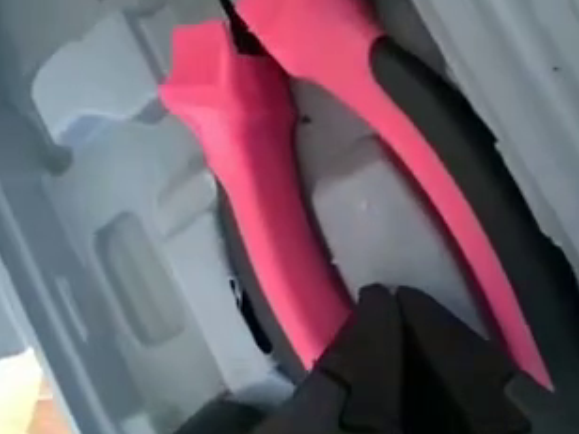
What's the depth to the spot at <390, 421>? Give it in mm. 60
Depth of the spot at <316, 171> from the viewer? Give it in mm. 117
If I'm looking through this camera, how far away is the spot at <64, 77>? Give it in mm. 146
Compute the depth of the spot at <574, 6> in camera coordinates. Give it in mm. 89
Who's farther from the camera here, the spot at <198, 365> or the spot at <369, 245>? spot at <198, 365>
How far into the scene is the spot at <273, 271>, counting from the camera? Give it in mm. 115
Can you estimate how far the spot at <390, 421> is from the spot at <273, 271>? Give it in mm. 58
